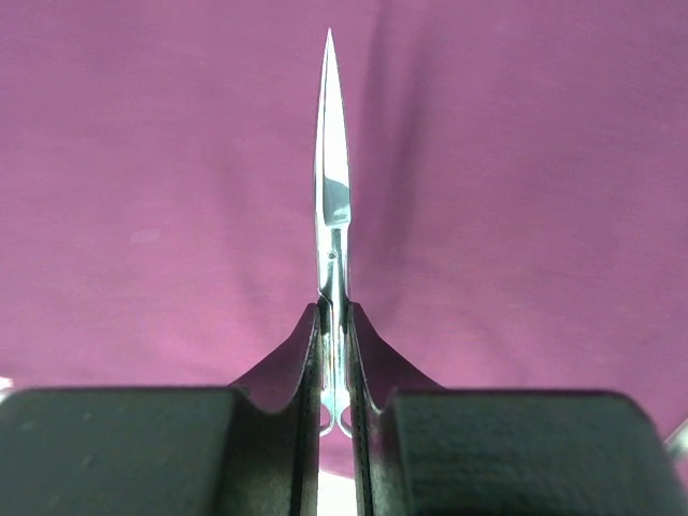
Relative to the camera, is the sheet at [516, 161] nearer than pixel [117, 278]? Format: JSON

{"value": true}

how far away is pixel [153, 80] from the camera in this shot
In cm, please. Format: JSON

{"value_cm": 14.0}

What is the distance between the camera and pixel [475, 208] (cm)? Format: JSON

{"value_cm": 14.7}

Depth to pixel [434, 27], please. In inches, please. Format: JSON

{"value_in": 4.8}

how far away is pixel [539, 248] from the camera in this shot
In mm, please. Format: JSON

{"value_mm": 151}

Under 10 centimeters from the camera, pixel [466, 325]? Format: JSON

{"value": false}

